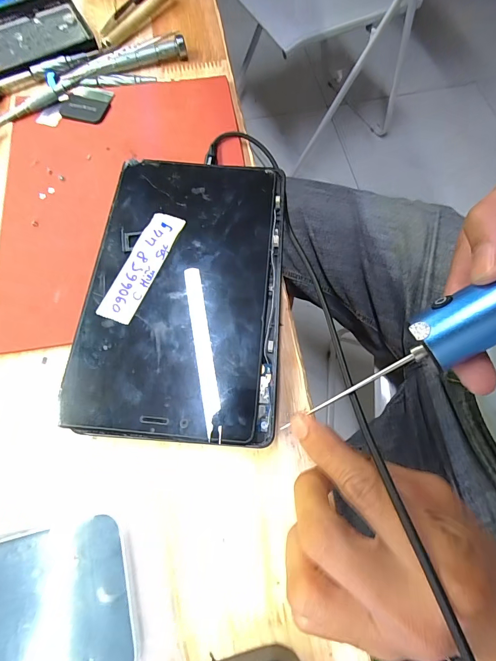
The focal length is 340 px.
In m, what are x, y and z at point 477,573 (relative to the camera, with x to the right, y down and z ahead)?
(0.086, 0.092, 0.129)

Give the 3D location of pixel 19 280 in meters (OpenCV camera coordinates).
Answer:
(-0.164, -0.036, 0.245)

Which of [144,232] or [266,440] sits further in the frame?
[144,232]

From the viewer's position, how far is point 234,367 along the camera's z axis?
0.215 m

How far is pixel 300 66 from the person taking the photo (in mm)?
1175

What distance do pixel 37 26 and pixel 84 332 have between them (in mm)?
346

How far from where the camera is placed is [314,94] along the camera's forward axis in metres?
1.260

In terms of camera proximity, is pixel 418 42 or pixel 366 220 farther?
pixel 418 42

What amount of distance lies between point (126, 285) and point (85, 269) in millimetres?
43

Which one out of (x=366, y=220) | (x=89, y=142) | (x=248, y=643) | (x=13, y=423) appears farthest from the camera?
(x=366, y=220)

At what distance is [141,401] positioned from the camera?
20.6cm

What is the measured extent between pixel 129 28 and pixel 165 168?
19.5 cm

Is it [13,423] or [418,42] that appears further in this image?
[418,42]

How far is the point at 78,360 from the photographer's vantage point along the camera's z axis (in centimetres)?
21.3

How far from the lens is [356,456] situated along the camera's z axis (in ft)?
0.532

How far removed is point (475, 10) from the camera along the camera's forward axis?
1.331m

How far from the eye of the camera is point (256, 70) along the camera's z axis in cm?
115.1

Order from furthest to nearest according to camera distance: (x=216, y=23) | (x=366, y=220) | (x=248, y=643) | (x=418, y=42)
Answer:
(x=418, y=42), (x=366, y=220), (x=216, y=23), (x=248, y=643)

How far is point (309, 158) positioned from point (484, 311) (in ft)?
3.735

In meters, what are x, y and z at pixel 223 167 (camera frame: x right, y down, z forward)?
(-0.019, -0.127, 0.267)

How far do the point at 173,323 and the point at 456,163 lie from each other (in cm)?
144.6

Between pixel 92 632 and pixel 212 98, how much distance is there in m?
0.390

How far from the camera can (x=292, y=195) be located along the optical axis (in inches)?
19.07
